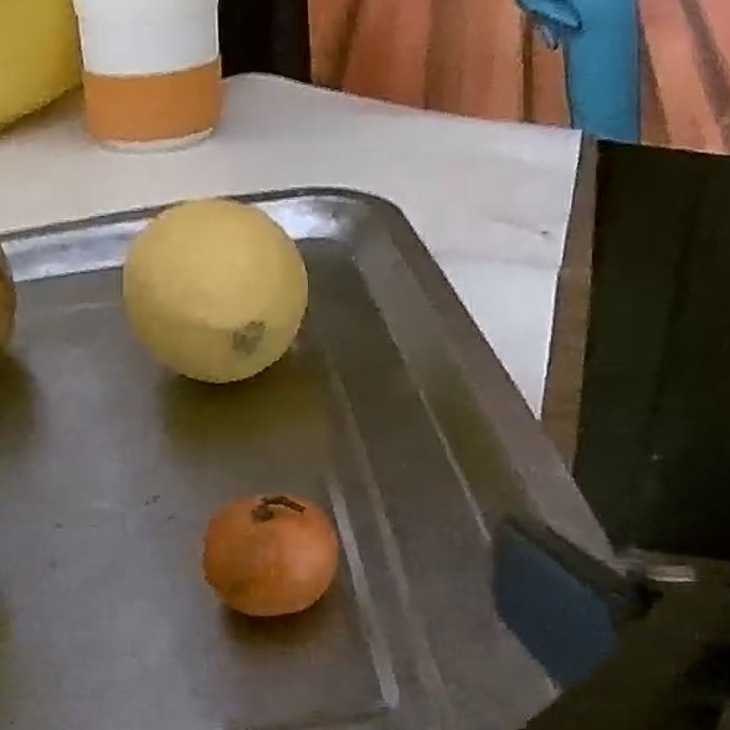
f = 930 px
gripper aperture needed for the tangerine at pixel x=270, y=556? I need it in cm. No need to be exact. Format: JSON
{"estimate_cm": 3}
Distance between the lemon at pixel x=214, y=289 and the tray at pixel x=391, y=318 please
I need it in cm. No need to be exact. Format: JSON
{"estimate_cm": 7}
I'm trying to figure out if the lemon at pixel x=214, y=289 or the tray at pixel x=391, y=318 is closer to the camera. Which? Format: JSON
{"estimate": "lemon"}
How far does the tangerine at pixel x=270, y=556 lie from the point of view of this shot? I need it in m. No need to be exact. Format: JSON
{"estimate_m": 0.20}
